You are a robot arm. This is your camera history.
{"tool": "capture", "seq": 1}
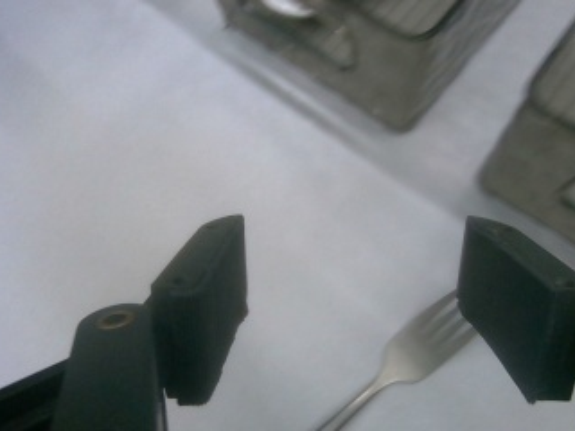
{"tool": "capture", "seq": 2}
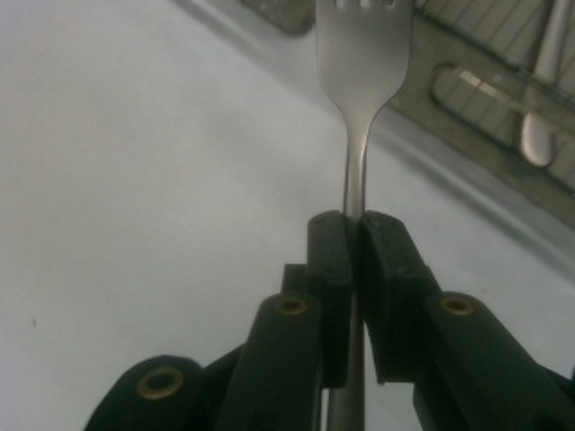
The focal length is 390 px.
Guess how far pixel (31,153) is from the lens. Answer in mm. 226 millimeters.
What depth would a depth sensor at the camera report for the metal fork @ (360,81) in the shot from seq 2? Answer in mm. 118 millimeters.
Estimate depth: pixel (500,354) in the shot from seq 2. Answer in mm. 56 millimeters.
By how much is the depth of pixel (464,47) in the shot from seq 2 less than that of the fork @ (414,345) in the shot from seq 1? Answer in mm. 59 millimeters.
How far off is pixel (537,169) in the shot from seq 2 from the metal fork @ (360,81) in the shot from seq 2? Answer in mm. 94 millimeters.
